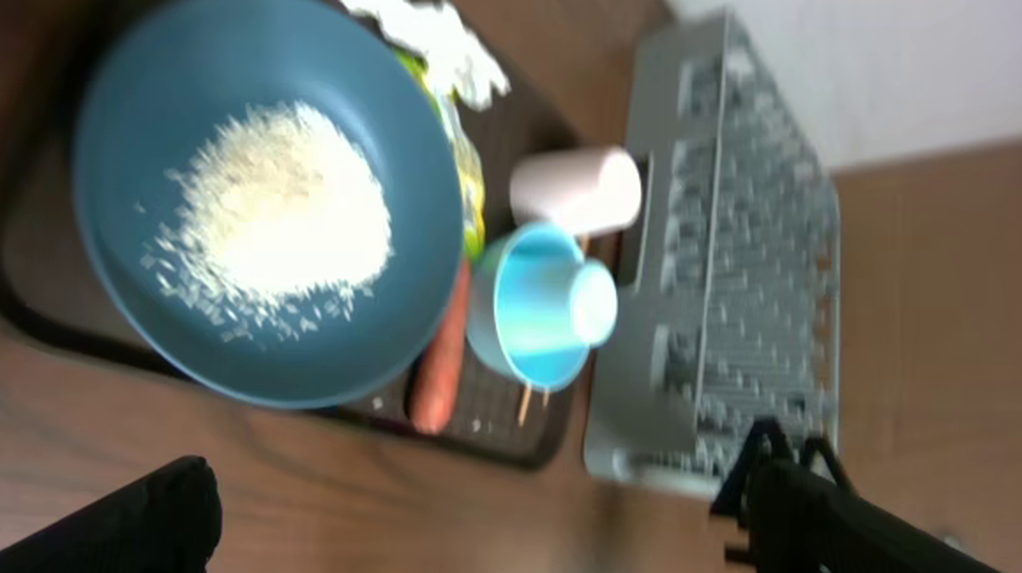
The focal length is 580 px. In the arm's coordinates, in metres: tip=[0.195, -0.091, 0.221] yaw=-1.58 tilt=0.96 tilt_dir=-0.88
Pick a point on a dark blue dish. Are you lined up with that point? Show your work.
Dark blue dish: at (240, 46)
Going straight down, the gripper lands at: (90, 395)
Error right in the picture ≈ 0.051 m
Error up in the picture ≈ 0.176 m
Picture right, in the arm's axes = (cos(yaw), sin(yaw)) = (cos(-1.58), sin(-1.58)) = (-0.009, -1.000)
Picture up, in the arm's axes = (-sin(yaw), cos(yaw)) = (1.000, -0.009)
Move = error right × picture right + error up × picture up = 0.051 × (-0.009, -1.000) + 0.176 × (1.000, -0.009) = (0.176, -0.053) m
New position = tip + move = (0.195, -0.091) + (0.176, -0.053) = (0.371, -0.144) m
Length of the move = √(0.176² + (-0.053)²) = 0.184 m
Lined up (within 0.02 m)? 0.184 ≥ 0.02, so no
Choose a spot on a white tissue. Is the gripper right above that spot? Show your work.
White tissue: at (420, 27)
Going straight down, the gripper lands at: (90, 395)
Error right in the picture ≈ 0.159 m
Error up in the picture ≈ 0.227 m
Picture right, in the arm's axes = (cos(yaw), sin(yaw)) = (cos(-1.58), sin(-1.58)) = (-0.009, -1.000)
Picture up, in the arm's axes = (-sin(yaw), cos(yaw)) = (1.000, -0.009)
Move = error right × picture right + error up × picture up = 0.159 × (-0.009, -1.000) + 0.227 × (1.000, -0.009) = (0.226, -0.161) m
New position = tip + move = (0.195, -0.091) + (0.226, -0.161) = (0.421, -0.252) m
Length of the move = √(0.226² + (-0.161)²) = 0.277 m
Lined up (within 0.02 m)? 0.277 ≥ 0.02, so no
